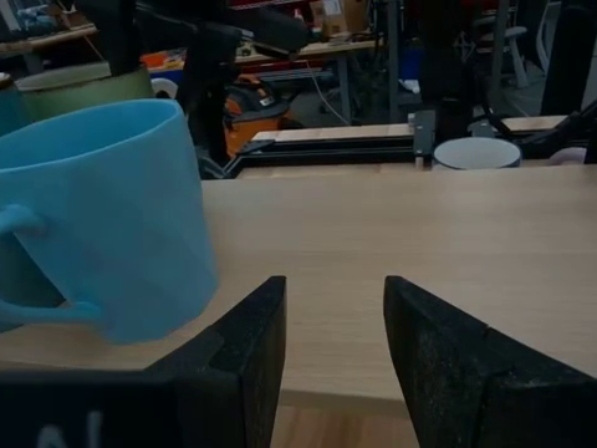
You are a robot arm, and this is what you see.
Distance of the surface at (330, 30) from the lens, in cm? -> 279.2
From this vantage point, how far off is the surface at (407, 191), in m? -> 0.283
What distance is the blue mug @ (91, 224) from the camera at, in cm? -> 15.6
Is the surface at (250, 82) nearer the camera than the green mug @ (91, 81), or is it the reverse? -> green mug @ (91, 81)
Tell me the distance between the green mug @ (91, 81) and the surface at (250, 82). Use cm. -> 239.3
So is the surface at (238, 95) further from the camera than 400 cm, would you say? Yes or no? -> No.
